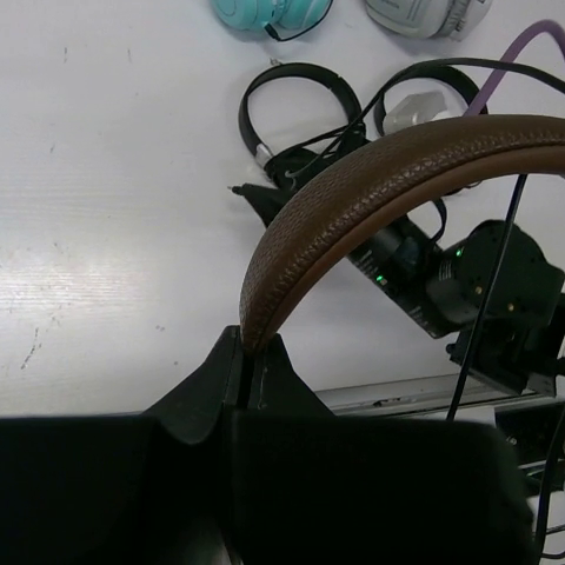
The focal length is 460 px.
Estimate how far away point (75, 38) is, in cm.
48.0
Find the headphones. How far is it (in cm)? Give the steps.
Position in the image: (412, 18)
Endpoints: (374, 20), (482, 20)
Span in the image = 482 - 374 = 108 px
Real span ≈ 12.7 cm
Distance = focal length * real span / span in the image = 460 * 12.7 / 108 = 54.1 cm
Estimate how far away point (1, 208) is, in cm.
44.6
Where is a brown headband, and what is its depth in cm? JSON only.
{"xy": [426, 161], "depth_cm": 10.6}
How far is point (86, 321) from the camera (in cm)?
46.2
